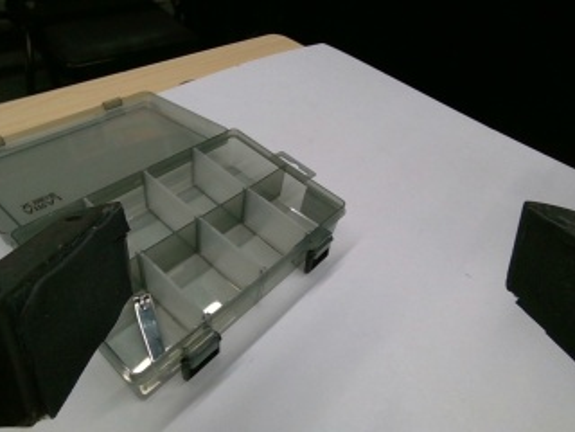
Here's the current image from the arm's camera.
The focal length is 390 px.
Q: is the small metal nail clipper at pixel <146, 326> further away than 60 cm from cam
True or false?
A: false
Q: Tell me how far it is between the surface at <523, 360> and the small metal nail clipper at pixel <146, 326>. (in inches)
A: 10.7 in
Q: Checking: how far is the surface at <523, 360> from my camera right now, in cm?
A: 28.6 cm
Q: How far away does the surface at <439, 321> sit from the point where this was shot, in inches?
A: 11.8 in
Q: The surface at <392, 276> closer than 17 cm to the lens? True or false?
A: false
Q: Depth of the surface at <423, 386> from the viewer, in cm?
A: 26.0 cm
